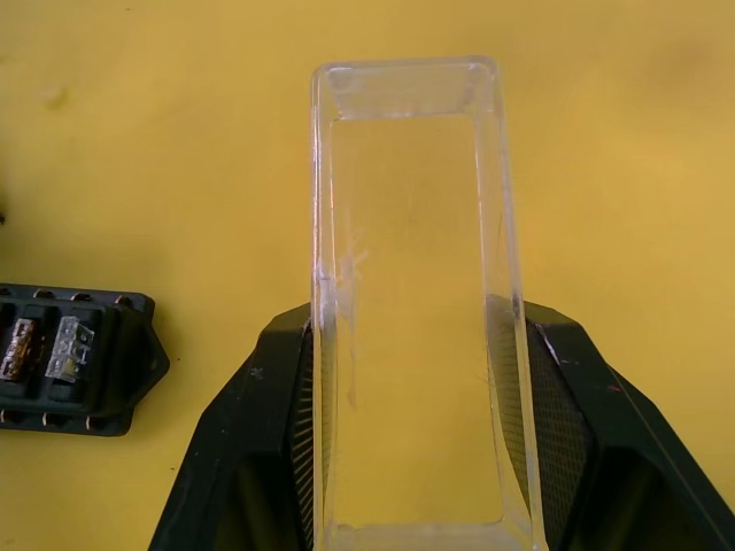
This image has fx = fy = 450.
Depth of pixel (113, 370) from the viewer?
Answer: about 14.3 cm
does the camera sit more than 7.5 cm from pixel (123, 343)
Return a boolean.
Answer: true
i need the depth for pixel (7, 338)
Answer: about 14.3 cm
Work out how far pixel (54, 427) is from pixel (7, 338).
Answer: about 3.3 cm
